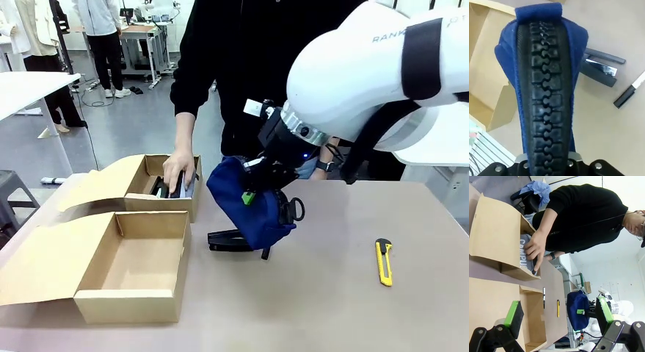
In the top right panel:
Estimate how far from the lens the navy pouch at 543,74 is. Report lengths in inches. Format: JSON
Answer:
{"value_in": 3.1}
Tell me how far into the scene the spot at 550,118 sits, measured from the camera. Report lengths in inches. Format: JSON
Answer:
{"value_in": 3.2}
camera to the spot at 544,53 distance pls
Report lengths in inches. Format: JSON
Answer:
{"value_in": 3.1}
What's the depth to the spot at 516,142 (inches)? Format: JSON
Answer:
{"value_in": 16.1}
From where this photo was taken, how far away is the spot at 643,101 (inches)? Format: JSON
Answer:
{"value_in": 12.5}
Can you tell how far the spot at 536,52 is from the camera (inches)? Format: JSON
Answer:
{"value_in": 3.1}
Depth to the spot at 512,93, please. Report lengths in inches. Format: JSON
Answer:
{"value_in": 13.5}
